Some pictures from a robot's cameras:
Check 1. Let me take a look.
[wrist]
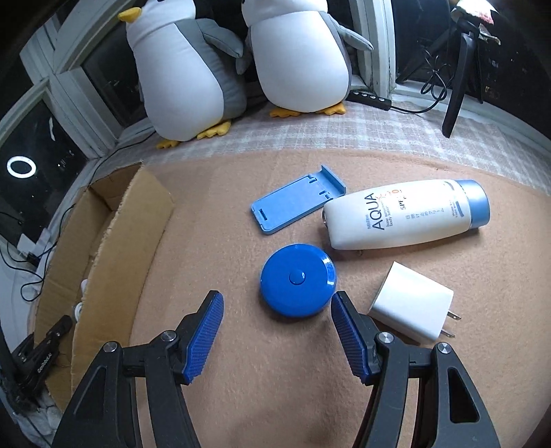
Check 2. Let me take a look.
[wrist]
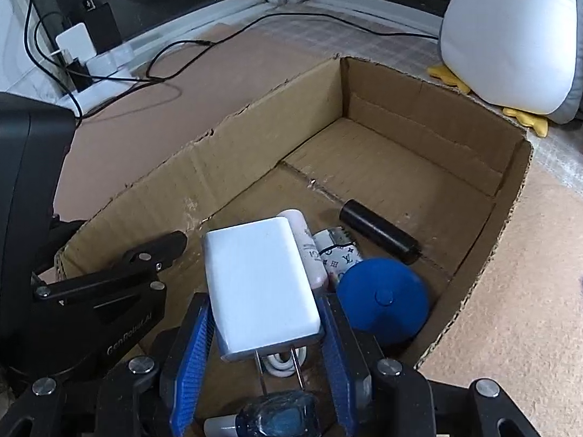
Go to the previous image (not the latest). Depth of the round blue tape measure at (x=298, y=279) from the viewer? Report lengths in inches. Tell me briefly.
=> Looks like 5.2 in.
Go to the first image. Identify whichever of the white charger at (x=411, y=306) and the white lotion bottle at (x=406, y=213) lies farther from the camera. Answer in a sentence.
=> I'd go with the white lotion bottle.
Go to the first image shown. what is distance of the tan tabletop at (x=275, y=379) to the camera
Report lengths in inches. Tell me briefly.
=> Looks like 4.5 in.
